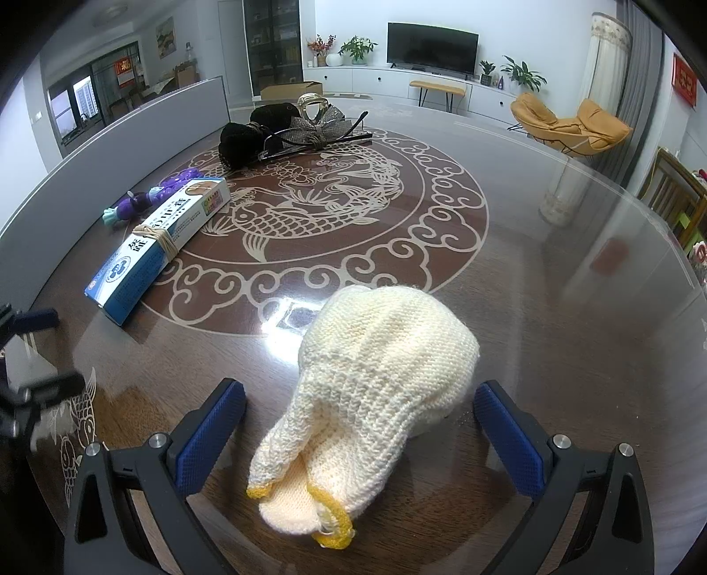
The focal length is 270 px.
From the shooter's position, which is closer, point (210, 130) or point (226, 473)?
point (226, 473)

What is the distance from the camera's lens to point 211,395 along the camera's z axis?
0.088 meters

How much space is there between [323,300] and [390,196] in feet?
0.360

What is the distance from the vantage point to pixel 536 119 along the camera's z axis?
4.054 ft

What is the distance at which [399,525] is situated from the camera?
0.255 ft

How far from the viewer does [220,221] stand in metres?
0.185

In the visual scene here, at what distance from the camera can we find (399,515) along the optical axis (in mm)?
80

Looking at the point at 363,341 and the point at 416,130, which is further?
the point at 416,130

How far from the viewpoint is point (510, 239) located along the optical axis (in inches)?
6.84

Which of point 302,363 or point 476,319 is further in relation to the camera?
point 476,319

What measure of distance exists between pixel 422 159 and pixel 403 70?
8.571 feet

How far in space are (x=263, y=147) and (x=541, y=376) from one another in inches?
11.90

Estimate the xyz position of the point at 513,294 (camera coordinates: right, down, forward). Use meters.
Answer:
(0.093, -0.005, 0.143)

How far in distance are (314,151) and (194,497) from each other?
12.04 inches

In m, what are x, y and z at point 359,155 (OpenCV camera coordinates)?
(0.003, -0.150, 0.248)

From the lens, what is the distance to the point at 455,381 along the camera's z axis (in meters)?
0.068

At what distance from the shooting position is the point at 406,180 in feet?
0.709

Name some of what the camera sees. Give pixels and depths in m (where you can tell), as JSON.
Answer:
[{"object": "cream knitted glove", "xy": [376, 376], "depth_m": 0.067}, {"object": "yellow hem", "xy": [332, 531], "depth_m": 0.054}, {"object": "desk", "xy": [552, 309], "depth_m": 0.137}, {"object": "rubber band", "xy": [161, 239]}, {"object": "black pouch", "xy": [241, 141], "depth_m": 0.221}, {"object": "bow-shaped hair clip", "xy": [318, 119], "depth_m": 0.257}]
